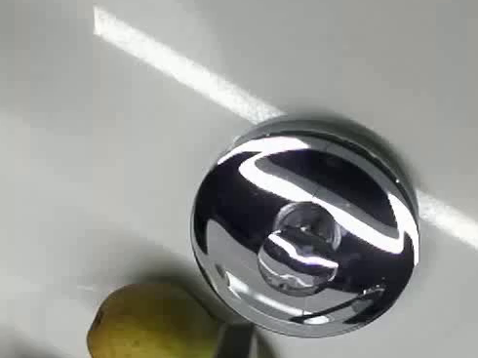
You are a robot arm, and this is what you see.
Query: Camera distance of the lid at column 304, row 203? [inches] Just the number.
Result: 15.1
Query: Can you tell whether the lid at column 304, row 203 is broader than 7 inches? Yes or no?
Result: No.
